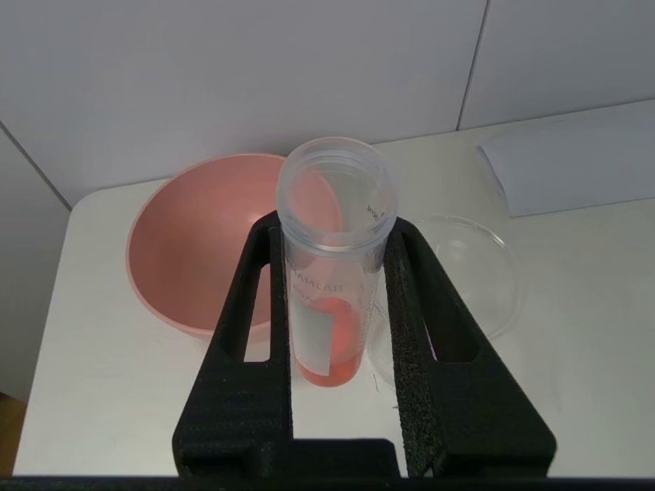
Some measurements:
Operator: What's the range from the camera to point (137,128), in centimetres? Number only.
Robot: 37.4
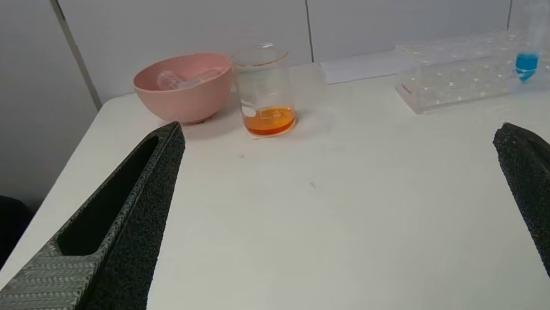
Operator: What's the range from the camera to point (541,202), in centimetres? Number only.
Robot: 9.2
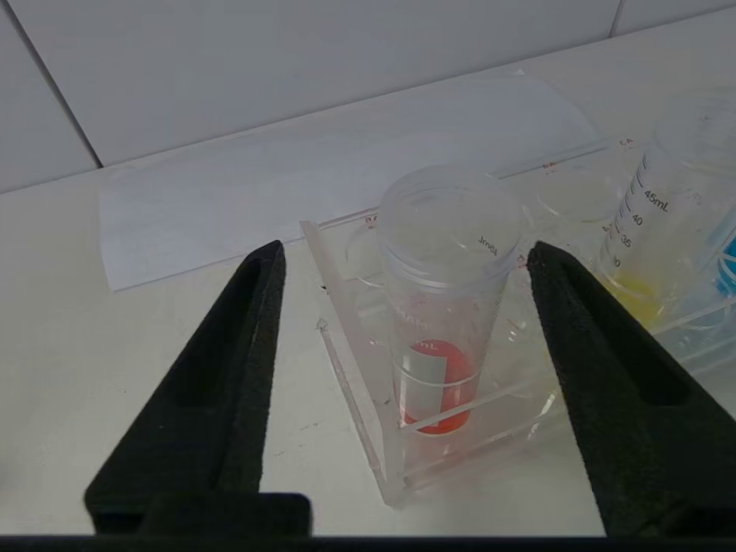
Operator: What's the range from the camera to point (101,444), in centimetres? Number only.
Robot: 20.4
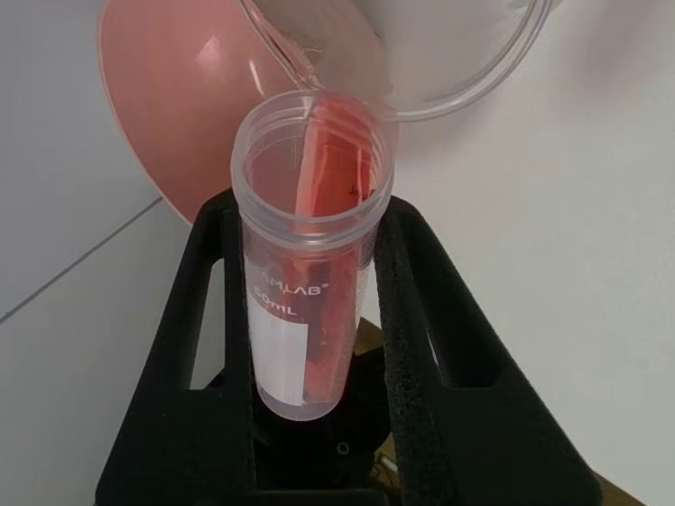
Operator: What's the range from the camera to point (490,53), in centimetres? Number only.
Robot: 23.3
